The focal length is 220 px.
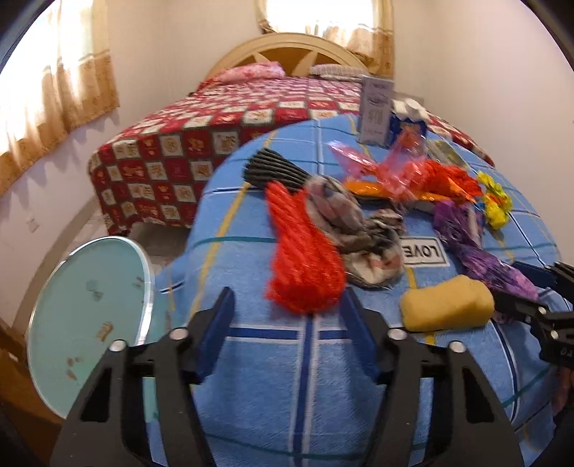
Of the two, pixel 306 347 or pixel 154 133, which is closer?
pixel 306 347

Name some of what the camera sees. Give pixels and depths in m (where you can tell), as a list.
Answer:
- teal trash bin (89, 323)
- black ribbed cloth (272, 172): 0.209 m
- red quilt (215, 143): 0.609 m

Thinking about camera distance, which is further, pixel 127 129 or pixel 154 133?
pixel 127 129

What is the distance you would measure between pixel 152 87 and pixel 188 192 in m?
2.156

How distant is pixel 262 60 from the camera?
183.7 cm

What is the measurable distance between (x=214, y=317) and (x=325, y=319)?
0.221 feet

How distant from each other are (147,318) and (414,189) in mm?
258

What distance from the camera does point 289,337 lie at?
118 millimetres

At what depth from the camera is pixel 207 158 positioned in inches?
25.47

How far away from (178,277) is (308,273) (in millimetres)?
352

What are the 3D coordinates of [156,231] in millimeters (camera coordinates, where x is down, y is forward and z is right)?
(-25, 1086, -730)

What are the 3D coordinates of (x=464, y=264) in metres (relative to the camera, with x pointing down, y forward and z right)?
(0.026, 0.155, 0.164)

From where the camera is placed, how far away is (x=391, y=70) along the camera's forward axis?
177.9cm

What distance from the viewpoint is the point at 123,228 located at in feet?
2.862

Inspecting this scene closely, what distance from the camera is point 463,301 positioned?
102 millimetres

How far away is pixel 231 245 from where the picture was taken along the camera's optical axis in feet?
0.560

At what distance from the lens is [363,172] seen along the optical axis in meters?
0.230

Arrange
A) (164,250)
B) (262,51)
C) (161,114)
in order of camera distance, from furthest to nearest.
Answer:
1. (262,51)
2. (164,250)
3. (161,114)
